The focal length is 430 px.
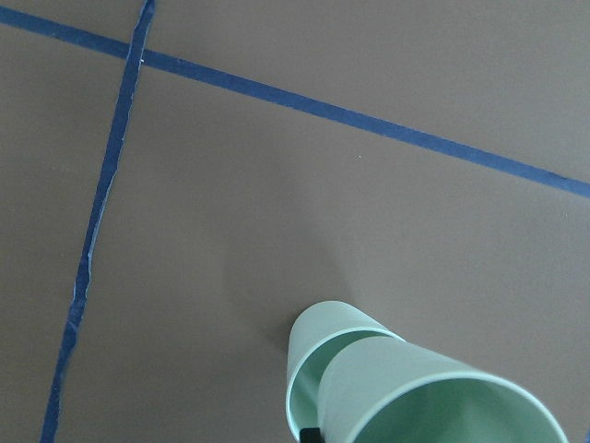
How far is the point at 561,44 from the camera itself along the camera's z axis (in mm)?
293

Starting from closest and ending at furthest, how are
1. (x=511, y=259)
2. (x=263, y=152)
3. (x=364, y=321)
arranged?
1. (x=364, y=321)
2. (x=263, y=152)
3. (x=511, y=259)

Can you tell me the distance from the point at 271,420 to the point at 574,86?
0.316 metres

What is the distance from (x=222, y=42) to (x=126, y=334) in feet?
0.652

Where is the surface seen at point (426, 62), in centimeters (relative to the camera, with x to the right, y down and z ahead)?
(8.7, -10.7, 28.4)

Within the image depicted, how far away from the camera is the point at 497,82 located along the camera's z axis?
11.46 inches

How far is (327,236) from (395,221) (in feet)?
0.157

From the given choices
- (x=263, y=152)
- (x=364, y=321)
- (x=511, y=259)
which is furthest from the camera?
(x=511, y=259)

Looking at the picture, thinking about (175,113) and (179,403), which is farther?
(179,403)

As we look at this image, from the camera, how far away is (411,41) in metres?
0.282

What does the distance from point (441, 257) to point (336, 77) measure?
14.3 cm

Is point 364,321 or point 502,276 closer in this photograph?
point 364,321

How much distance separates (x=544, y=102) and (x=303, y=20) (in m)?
0.175

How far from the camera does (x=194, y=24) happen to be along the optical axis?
0.266 metres

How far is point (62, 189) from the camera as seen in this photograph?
26.9cm

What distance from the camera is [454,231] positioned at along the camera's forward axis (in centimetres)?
30.0

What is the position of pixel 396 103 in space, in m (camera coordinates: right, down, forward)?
(0.067, -0.080, 0.285)

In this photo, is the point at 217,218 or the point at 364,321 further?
the point at 217,218

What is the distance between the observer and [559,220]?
30.8cm

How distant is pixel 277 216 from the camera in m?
0.286

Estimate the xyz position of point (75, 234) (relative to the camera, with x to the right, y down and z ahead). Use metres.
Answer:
(-0.140, 0.007, 0.273)

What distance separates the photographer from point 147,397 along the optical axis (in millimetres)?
290

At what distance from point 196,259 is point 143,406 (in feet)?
0.352
